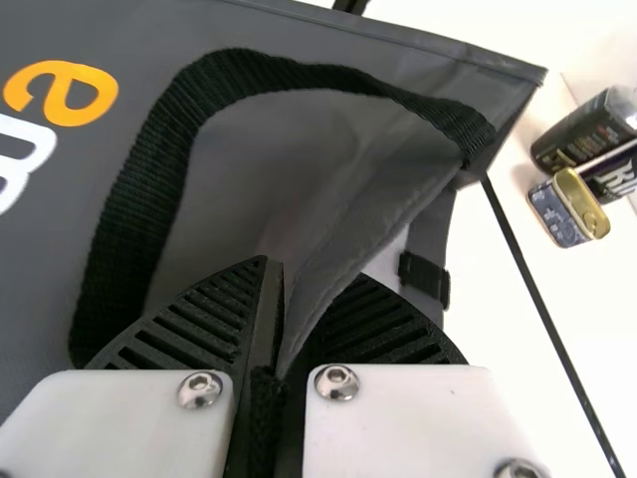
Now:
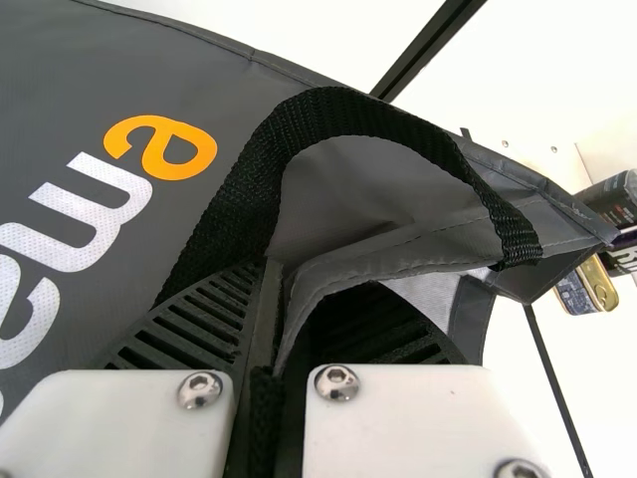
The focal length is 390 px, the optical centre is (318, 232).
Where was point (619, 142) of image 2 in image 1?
[606, 64]
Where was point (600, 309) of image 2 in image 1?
[590, 237]
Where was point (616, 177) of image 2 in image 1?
[597, 96]
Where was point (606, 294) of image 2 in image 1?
[596, 221]
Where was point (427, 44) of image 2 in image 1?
out of view
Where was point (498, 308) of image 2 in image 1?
[479, 247]
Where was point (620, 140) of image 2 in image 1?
[607, 62]
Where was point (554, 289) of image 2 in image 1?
[541, 221]
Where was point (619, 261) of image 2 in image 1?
[608, 186]
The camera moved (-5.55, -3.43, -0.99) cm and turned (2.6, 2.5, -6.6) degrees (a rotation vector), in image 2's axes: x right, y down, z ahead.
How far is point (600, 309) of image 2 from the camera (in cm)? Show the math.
Same point in image 1: (590, 237)
Lens distortion: small
With the camera's turn undone = (590, 237) rotated by (-2.6, -2.5, 6.6) degrees = (563, 284)
Disparity in x = 563 - 600 = -37 px
Pixels from centre = 563 - 318 = 245 px
Depth = (focal length · move right - pixels from centre · move ahead) / disparity = (390 · (-5.55) - 245 · (-0.99)) / (-37) = (-2164.5 - (-242.55)) / (-37) = -1921.95 / (-37) = 51.9 cm
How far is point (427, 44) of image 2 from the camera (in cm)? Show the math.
Same point in image 1: out of view, so can't triangulate
Depth by eye ≈ 40.2 cm
